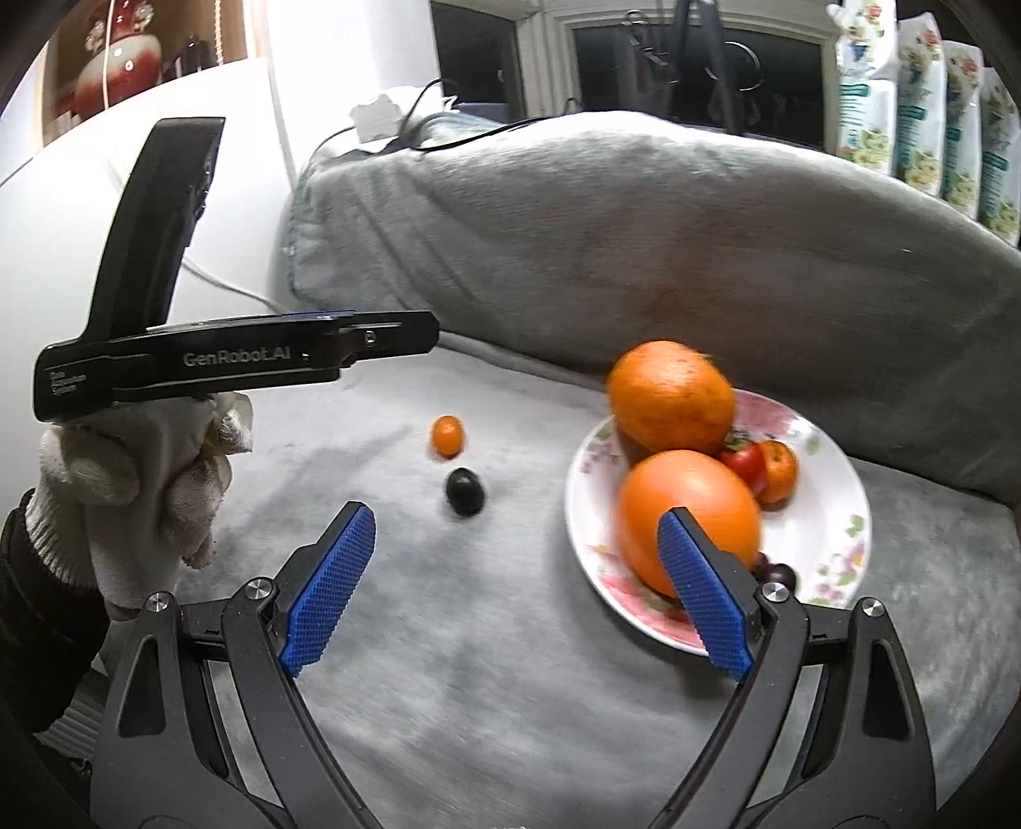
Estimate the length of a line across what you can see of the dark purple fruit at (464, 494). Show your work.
Actual span ~ 3.0 cm
Edge pixels: (455, 469), (473, 515)
Span in the image = sqrt((473 - 455)**2 + (515 - 469)**2) = 49 px
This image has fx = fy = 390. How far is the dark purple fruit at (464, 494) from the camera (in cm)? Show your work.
Depth = focal length * actual span / span in the image = 390 * 3.0 / 49 = 23.9 cm
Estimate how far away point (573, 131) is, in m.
0.212
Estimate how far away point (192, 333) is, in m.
0.084
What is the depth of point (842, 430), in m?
0.209
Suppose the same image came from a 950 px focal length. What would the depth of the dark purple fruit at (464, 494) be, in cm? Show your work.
Depth = focal length * actual span / span in the image = 950 * 3.0 / 49 = 58.2 cm
